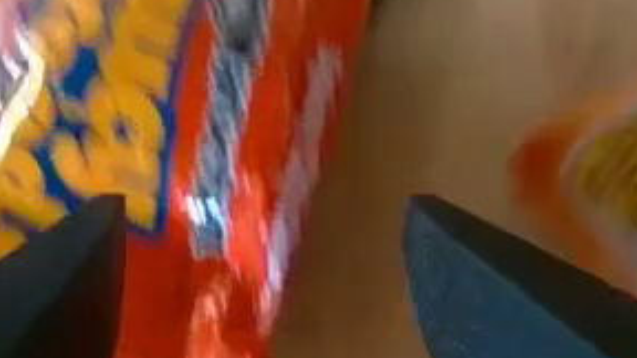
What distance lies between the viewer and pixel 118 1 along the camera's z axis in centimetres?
12.7

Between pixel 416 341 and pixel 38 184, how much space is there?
0.084m

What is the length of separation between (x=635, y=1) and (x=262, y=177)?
0.089 metres

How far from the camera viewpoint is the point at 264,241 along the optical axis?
0.388 feet

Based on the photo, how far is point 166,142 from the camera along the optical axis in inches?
4.79

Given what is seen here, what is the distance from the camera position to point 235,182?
118 mm

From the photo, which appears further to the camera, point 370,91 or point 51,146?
point 370,91

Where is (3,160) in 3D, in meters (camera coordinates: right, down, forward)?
(-0.062, -0.003, 0.134)

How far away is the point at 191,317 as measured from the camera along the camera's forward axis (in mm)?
121

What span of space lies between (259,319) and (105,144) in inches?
1.61

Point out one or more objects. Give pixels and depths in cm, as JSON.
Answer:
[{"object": "red-orange packet", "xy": [140, 144], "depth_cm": 12.3}]

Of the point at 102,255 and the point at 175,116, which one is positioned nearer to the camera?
the point at 102,255

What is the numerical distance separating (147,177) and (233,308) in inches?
1.05

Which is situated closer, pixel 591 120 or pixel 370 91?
pixel 591 120

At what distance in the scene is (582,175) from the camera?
0.139 m

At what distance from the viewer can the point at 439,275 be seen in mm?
99

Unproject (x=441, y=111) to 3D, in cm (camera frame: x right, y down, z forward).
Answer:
(2.7, -1.6, 16.7)

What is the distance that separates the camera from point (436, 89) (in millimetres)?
169
